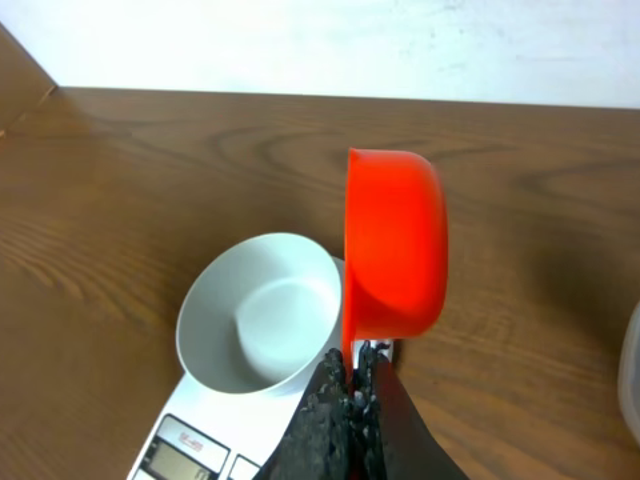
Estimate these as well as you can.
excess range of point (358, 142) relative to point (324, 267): 181 mm
